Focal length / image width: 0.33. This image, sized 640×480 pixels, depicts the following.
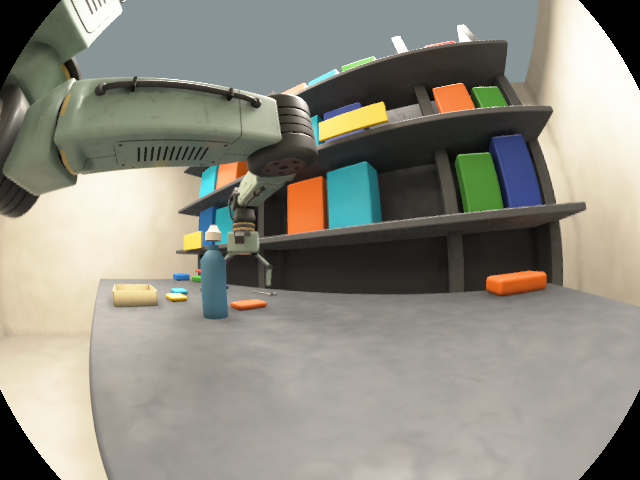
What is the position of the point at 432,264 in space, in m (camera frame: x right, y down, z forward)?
(0.573, 0.125, 0.976)

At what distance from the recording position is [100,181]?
5.049ft

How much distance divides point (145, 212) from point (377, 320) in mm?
3019

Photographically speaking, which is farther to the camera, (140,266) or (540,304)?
(140,266)

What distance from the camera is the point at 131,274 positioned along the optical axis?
6.237ft

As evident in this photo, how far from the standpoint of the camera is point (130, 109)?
0.099 m

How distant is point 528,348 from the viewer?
0.457 feet

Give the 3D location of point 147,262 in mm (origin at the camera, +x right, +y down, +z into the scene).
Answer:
(-2239, 292, 2117)

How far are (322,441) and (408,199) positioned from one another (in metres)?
1.138

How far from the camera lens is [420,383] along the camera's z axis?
0.152 metres

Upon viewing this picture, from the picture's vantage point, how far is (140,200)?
2.061 meters

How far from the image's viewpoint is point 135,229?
1998 mm

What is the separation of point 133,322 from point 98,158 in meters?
0.344

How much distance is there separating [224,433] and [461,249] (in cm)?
92.2

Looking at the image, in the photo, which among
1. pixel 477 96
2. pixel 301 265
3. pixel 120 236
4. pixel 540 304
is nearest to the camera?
pixel 540 304

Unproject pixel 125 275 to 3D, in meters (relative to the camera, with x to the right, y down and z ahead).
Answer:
(-2.405, 0.439, 1.826)

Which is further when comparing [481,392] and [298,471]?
[481,392]

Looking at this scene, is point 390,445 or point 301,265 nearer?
point 390,445

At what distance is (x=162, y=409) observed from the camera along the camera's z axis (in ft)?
0.319

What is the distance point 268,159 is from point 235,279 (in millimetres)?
1779

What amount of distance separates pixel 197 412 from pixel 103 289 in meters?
0.951

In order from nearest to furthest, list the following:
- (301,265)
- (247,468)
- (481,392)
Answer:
(247,468)
(481,392)
(301,265)

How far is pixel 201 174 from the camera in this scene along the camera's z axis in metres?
1.852
